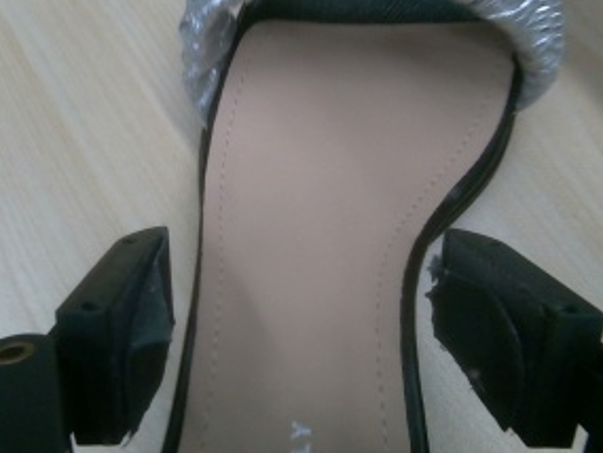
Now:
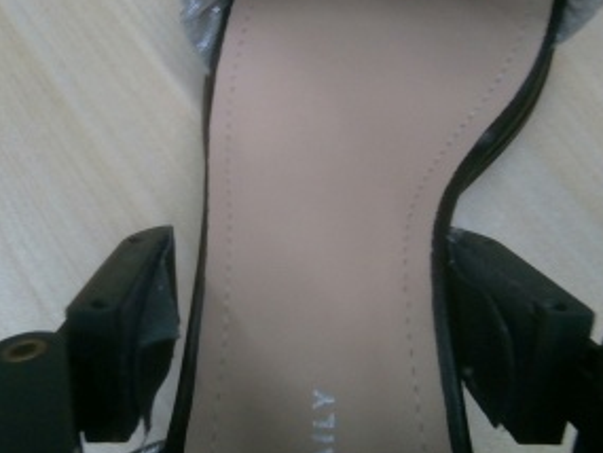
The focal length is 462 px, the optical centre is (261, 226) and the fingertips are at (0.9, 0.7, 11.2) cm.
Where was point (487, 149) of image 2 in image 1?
[455, 203]
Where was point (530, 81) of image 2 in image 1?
[493, 145]
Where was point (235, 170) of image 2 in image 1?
[228, 213]
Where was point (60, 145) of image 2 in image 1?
[65, 178]
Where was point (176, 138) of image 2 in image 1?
[172, 180]
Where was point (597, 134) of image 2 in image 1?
[555, 199]
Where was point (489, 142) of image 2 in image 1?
[457, 198]
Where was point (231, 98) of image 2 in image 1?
[226, 150]
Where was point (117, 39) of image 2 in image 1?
[125, 86]
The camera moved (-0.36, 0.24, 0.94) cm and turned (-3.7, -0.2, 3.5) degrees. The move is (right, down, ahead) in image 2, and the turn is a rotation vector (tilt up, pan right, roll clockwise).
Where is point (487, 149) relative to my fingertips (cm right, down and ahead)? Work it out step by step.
Match in image 1: (455, 203)
Lens distortion: small
Without the rotation = (455, 203) rotated by (3.7, 0.2, -3.5) degrees = (455, 161)
Disparity in x = 455 − 487 = -32 px
Pixels from centre = 455 − 261 = 194 px
Depth = (focal length × move right − pixels from centre × move ahead) / disparity = (462 × (-0.36) − 194 × 0.94) / (-32) = (-166.32 − 182.36) / (-32) = -348.68 / (-32) = 10.9 cm
Right of the camera = (x − centre x) × depth / focal length = (487 − 261) × 10.9 / 462 = 5.3 cm
Down from the camera = (y − centre y) × depth / focal length = (149 − 226) × 10.9 / 462 = -1.8 cm
Offset = (right, down, depth) − fingertips = (5.3, -1.8, 10.9) − (0.9, 0.7, 11.2) = (4.4, -2.5, -0.3) cm
Between the fingers? no
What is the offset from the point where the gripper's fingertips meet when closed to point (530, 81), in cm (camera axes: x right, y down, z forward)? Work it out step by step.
Match in image 1: (493, 145)
Lens distortion: small
Without the rotation = (493, 145) rotated by (3.7, 0.2, -3.5) degrees = (492, 99)
Disparity in x = 492 − 530 = -38 px
Pixels from centre = 492 − 261 = 231 px
Depth = (focal length × move right − pixels from centre × move ahead) / disparity = (462 × (-0.36) − 231 × 0.94) / (-38) = (-166.32 − 217.14) / (-38) = -383.46 / (-38) = 10.1 cm
Right of the camera = (x − centre x) × depth / focal length = (530 − 261) × 10.1 / 462 = 5.9 cm
Down from the camera = (y − centre y) × depth / focal length = (81 − 226) × 10.1 / 462 = -3.2 cm
Offset = (right, down, depth) − fingertips = (5.9, -3.2, 10.1) − (0.9, 0.7, 11.2) = (5.0, -3.9, -1.1) cm
Between the fingers? no
